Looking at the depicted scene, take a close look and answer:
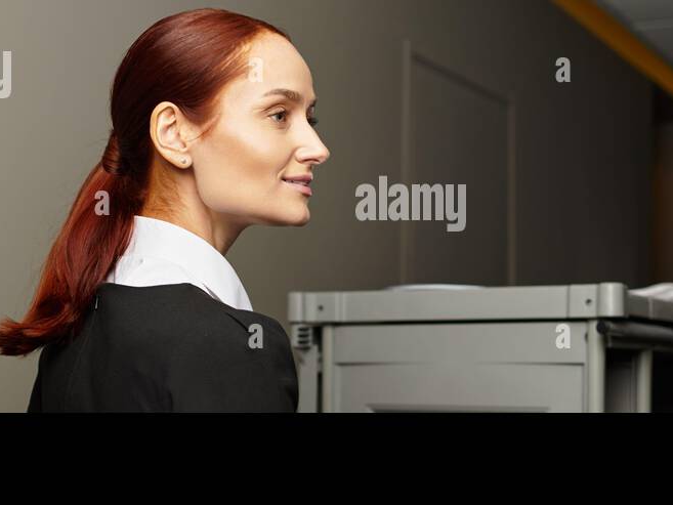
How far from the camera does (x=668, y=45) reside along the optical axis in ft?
14.4

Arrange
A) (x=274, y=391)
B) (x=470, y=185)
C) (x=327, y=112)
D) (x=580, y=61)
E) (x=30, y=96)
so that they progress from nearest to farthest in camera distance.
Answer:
(x=274, y=391) < (x=30, y=96) < (x=327, y=112) < (x=470, y=185) < (x=580, y=61)

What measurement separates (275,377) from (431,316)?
1047mm

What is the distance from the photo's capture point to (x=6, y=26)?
1880 mm

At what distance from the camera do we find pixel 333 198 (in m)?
2.68

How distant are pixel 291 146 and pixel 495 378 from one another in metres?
0.93

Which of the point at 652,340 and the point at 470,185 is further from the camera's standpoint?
the point at 470,185

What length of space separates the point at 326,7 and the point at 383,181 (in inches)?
17.5

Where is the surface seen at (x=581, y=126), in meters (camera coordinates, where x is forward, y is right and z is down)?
(4.10, 0.84, -0.43)

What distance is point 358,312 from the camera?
220 cm

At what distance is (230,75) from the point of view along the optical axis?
3.99 feet

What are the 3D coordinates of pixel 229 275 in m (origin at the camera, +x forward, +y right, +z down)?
(1.23, -0.11, 0.02)

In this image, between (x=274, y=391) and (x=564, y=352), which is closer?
(x=274, y=391)

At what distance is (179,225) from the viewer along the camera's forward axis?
4.09ft

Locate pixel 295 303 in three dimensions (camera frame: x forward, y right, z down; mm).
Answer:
(2271, -76, 96)

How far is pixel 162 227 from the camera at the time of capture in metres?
1.23

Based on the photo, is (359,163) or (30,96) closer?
(30,96)

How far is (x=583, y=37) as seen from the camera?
415 cm

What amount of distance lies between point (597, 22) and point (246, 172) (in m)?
3.22

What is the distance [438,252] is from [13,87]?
4.94 feet

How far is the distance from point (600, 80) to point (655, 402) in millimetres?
1793

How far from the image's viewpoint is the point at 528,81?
3672 mm

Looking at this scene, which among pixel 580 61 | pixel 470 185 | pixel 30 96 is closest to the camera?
pixel 30 96
